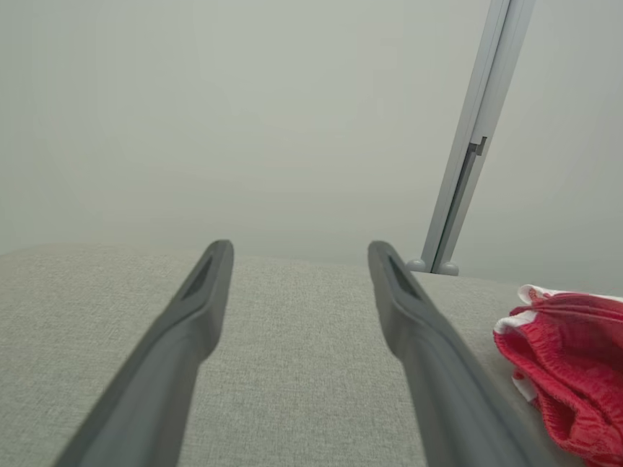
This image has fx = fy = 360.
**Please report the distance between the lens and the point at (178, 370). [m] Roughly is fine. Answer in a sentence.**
The z-distance from the camera to the point at (178, 370) is 0.07 m.

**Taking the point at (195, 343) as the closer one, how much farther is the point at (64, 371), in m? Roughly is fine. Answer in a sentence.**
The distance from the camera to the point at (64, 371) minus the distance to the point at (195, 343) comes out to 0.18 m.

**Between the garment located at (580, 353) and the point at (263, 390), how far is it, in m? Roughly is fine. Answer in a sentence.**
Taking depth into account, the point at (263, 390) and the garment located at (580, 353) are 0.22 m apart.

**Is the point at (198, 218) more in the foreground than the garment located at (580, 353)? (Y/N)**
N

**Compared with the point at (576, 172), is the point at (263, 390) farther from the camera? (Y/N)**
N

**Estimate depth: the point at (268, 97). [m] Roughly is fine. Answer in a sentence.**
The range from the camera to the point at (268, 97) is 0.63 m.

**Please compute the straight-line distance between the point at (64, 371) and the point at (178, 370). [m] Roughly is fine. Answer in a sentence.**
Measured in 3D, the distance from the point at (64, 371) to the point at (178, 370) is 0.25 m.

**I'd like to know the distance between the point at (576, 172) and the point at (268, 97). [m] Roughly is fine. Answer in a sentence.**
As the crow flies, the point at (576, 172) to the point at (268, 97) is 0.60 m.

